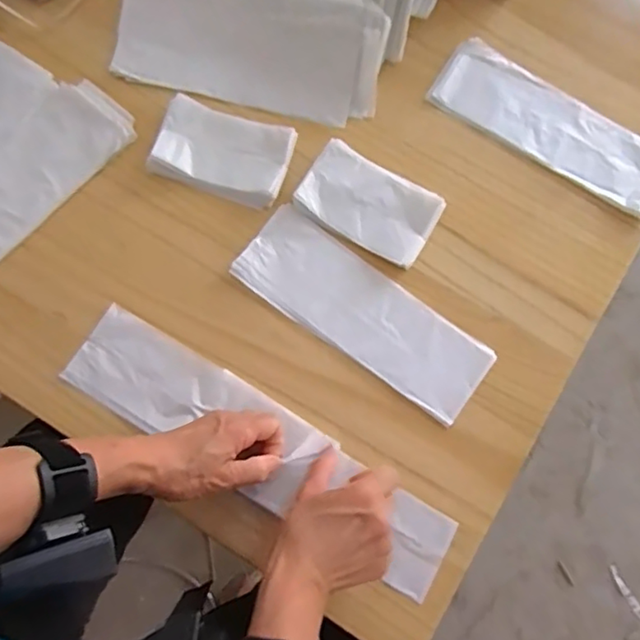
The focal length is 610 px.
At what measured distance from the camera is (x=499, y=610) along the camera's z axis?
0.931 m

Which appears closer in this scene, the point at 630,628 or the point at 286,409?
the point at 286,409

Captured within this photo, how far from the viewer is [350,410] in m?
0.542

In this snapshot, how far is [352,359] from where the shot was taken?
554mm

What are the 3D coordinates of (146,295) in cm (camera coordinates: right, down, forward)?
(-16.1, -2.3, 56.3)

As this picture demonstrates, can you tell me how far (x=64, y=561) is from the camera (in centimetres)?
37.9

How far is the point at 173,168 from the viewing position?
1.883 feet

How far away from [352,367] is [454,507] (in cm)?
15.0

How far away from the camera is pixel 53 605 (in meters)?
0.528

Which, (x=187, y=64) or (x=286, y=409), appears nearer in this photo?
(x=286, y=409)

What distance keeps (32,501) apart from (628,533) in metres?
0.937

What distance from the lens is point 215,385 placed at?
543mm

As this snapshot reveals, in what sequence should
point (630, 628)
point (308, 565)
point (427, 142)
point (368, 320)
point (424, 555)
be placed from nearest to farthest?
point (308, 565)
point (424, 555)
point (368, 320)
point (427, 142)
point (630, 628)

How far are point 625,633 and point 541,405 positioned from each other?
0.615 m

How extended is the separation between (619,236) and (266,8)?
0.413 meters

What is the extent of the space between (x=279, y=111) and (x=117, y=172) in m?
0.172

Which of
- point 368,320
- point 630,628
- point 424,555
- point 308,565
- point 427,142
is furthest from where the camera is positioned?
point 630,628

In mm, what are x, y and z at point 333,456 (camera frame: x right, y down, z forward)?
(11, 115, 507)

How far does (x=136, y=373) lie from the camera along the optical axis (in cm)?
53.8

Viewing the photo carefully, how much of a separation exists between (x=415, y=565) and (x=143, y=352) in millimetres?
300

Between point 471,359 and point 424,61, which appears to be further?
point 424,61

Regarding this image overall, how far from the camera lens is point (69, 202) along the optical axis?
0.580 metres

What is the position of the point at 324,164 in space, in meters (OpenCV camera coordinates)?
(0.004, -0.151, 0.586)
